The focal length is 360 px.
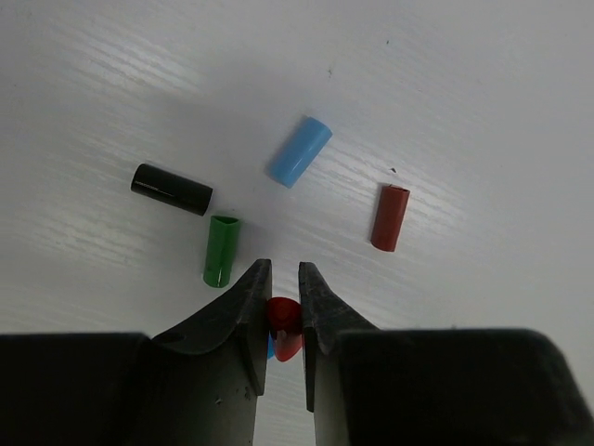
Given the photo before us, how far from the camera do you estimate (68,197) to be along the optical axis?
0.471 feet

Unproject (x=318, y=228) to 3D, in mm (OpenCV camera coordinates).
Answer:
(9, 0, 172)

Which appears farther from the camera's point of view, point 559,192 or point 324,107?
point 559,192

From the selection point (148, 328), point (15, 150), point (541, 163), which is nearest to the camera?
point (15, 150)

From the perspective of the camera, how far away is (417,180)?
0.177 meters

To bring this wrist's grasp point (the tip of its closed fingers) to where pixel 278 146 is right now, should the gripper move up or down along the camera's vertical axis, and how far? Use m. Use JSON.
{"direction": "up", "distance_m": 0.052}

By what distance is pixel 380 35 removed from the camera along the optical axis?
154 mm

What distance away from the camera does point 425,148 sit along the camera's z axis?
0.174 m

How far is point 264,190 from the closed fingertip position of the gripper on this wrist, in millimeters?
36

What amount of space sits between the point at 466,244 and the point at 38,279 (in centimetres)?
20.4

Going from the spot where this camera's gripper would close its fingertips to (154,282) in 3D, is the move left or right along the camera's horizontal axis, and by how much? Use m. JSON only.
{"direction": "left", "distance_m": 0.059}

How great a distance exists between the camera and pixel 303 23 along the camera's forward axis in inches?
5.75

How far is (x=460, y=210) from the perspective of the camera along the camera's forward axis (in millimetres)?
188

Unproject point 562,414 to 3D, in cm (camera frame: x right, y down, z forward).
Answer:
(2.1, 1.5, 2.9)

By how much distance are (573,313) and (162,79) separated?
0.268 metres

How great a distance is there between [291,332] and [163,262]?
0.232 ft

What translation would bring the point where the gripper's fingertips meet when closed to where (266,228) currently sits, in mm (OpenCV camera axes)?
(-9, -16, 17)

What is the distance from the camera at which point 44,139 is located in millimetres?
136

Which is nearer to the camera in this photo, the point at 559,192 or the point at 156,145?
the point at 156,145

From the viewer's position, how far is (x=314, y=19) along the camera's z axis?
14.7cm

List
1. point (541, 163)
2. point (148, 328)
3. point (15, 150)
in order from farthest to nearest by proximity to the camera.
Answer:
point (541, 163) → point (148, 328) → point (15, 150)

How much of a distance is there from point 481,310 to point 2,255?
237 mm

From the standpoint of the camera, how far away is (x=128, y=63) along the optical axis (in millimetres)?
136

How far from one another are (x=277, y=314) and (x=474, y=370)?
0.096 meters

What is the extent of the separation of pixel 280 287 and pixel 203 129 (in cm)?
8.0

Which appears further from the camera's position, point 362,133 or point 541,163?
point 541,163

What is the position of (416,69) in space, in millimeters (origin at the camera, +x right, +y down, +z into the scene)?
(52, -71, 162)
